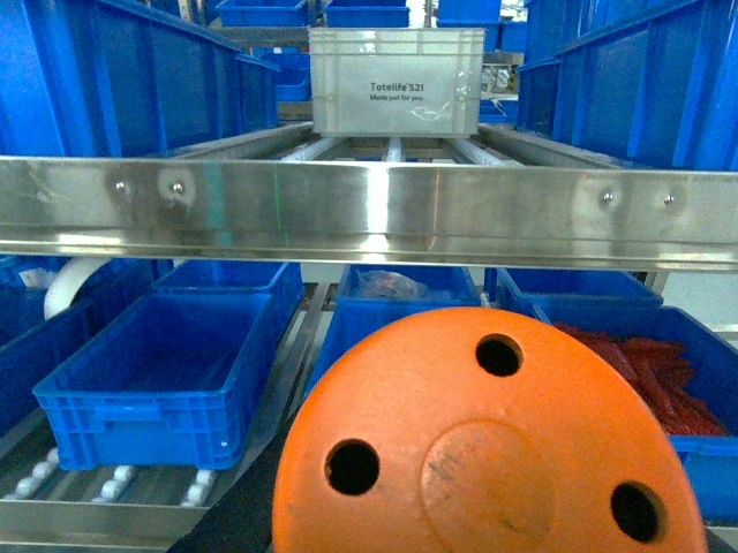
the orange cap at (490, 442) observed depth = 7.5 cm
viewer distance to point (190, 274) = 137.5 cm
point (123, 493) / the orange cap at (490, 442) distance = 89.3 cm
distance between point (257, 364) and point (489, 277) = 73.7 cm
